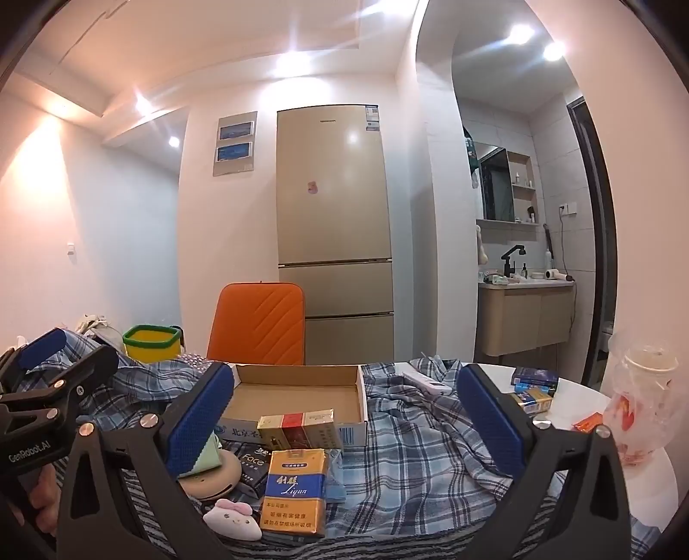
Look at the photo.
Input: Which is farther away in this picture, pixel 420,255 or pixel 230,495?
Output: Pixel 420,255.
Input: What's the range from the camera to pixel 199,199? A rough figure will do.
Output: 1.6 m.
Input: Could you estimate how far pixel 428,217 is from the camera? A rough figure will do.
Output: 1.4 m.
